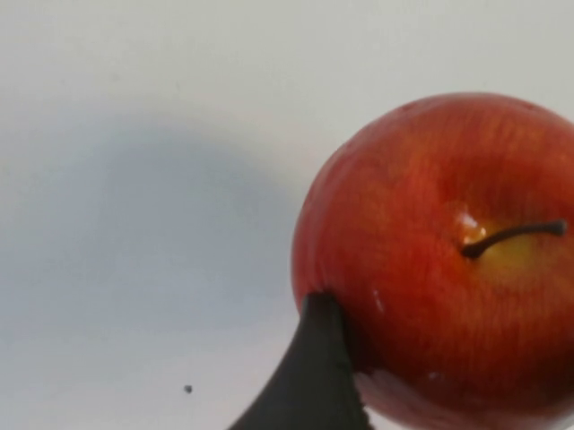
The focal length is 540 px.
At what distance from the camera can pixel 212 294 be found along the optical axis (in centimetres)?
21.5

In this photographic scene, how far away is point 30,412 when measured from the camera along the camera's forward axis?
0.676 ft

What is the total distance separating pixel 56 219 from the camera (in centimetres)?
22.4

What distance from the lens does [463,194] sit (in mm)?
106

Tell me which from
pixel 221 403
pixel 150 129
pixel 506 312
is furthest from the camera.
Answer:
pixel 150 129

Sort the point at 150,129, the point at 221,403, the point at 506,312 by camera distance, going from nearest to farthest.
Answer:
1. the point at 506,312
2. the point at 221,403
3. the point at 150,129

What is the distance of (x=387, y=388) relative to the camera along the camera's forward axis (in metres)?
0.102

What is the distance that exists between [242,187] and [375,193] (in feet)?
0.407

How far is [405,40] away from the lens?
9.48 inches

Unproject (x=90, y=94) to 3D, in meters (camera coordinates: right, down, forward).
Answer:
(-0.084, -0.056, 0.237)

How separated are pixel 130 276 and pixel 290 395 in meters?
0.158

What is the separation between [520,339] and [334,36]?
0.182 m

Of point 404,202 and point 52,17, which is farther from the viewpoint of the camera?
point 52,17

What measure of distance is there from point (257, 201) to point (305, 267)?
10.8 cm

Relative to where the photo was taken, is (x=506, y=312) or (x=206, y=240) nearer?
(x=506, y=312)

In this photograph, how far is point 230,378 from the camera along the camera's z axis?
0.207m

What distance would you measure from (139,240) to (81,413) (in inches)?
2.71

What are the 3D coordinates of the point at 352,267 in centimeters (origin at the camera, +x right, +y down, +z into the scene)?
(1.3, 0.9, 10.4)

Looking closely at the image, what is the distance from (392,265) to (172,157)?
0.495 ft

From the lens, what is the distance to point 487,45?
0.790 feet

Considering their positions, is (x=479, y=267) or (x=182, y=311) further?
(x=182, y=311)

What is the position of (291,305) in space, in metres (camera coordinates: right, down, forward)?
(0.003, 0.033, 0.214)

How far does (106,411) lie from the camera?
0.674 feet
